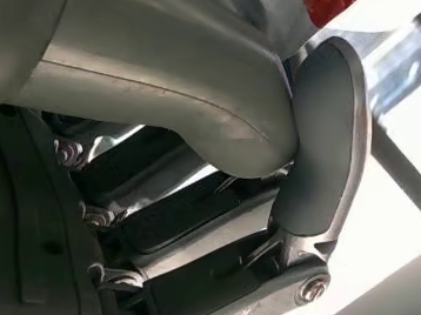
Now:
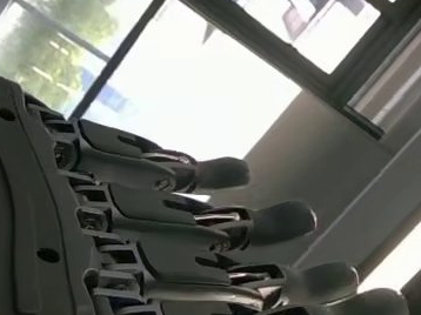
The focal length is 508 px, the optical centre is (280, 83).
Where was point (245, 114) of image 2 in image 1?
[363, 248]
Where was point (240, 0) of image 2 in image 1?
[385, 117]
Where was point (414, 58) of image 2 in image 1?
out of view
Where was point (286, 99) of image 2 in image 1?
[414, 243]
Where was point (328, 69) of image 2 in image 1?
out of view
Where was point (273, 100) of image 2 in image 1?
[398, 240]
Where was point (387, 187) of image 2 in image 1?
out of view
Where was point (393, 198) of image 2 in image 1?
out of view
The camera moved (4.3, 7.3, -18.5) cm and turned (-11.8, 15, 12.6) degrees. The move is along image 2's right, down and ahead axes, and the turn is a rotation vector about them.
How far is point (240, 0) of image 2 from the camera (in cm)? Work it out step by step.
Match in image 1: (385, 117)
Lens distortion: small
Without the rotation = (385, 117) rotated by (11.8, -15, -12.6) degrees = (245, 3)
Parallax in x = 245 - 240 = 5 px, too small to triangulate
Depth ≈ 266.2 cm
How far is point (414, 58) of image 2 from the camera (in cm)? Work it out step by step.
Match in image 1: out of view, so can't triangulate
Depth ≈ 275.3 cm
